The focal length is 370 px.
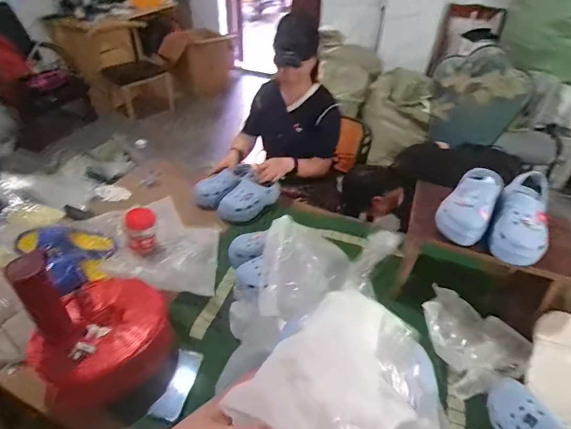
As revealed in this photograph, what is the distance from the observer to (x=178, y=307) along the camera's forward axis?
1.03 metres

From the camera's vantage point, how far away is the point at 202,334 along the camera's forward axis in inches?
38.87

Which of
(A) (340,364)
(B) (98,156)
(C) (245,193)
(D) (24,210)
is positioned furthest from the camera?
(B) (98,156)

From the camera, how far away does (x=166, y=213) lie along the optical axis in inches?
56.73

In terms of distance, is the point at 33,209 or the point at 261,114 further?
the point at 261,114

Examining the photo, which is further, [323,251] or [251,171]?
[251,171]

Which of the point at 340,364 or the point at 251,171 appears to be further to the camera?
the point at 251,171

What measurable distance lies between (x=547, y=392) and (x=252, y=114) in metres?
1.39

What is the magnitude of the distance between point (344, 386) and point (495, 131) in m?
2.02

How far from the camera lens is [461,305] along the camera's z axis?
1.08 metres

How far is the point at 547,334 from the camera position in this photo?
3.014ft

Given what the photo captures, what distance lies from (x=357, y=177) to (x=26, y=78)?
219.3 cm

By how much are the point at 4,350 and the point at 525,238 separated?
128.7cm

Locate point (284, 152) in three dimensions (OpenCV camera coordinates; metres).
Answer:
(-0.006, -0.296, 1.775)

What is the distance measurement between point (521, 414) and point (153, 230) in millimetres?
1055

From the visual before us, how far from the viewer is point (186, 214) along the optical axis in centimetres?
144.5

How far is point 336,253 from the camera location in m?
1.22

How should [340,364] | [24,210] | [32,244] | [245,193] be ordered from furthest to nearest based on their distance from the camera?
[245,193]
[24,210]
[32,244]
[340,364]

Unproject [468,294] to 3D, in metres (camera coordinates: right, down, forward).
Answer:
(0.542, 0.236, 1.100)

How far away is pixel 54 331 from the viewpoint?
2.678ft

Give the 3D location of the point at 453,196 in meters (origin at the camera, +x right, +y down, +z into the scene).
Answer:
(0.434, -0.047, 0.961)

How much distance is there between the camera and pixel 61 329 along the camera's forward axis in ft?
2.69

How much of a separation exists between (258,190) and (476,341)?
2.785 feet
